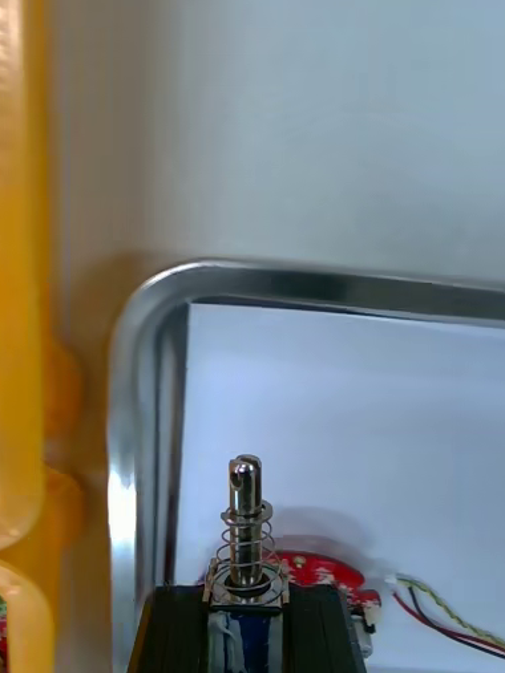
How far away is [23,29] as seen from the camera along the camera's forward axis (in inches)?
4.58

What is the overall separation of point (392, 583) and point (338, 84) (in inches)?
8.93

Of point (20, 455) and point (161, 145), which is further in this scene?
point (161, 145)

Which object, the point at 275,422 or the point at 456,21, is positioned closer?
the point at 456,21

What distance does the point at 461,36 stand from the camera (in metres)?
0.18

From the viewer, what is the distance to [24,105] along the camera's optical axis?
0.12 metres

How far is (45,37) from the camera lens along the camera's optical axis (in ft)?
0.41

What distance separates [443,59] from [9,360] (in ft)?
0.56

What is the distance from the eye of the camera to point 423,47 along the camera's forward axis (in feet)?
0.59

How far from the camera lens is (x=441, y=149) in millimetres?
190

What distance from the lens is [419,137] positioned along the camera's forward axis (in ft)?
0.62

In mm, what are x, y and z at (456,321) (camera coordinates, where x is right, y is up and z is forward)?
(81, 6, 208)

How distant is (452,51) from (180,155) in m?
0.10

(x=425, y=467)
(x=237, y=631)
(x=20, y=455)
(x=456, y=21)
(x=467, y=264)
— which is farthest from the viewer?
(x=425, y=467)

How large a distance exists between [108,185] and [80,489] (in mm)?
136

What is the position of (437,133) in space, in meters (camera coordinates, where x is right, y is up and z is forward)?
(0.066, 0.073, 0.188)

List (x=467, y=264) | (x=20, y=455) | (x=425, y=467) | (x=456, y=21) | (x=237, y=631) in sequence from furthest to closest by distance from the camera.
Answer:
(x=425, y=467) → (x=467, y=264) → (x=456, y=21) → (x=20, y=455) → (x=237, y=631)

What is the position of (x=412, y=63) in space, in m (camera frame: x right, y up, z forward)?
(0.055, 0.094, 0.181)

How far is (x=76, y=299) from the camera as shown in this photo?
20.7 centimetres

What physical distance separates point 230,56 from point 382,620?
0.881ft

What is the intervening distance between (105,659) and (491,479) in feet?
0.72

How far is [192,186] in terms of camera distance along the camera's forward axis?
19.3 cm

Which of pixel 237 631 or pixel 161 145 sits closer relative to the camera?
pixel 237 631
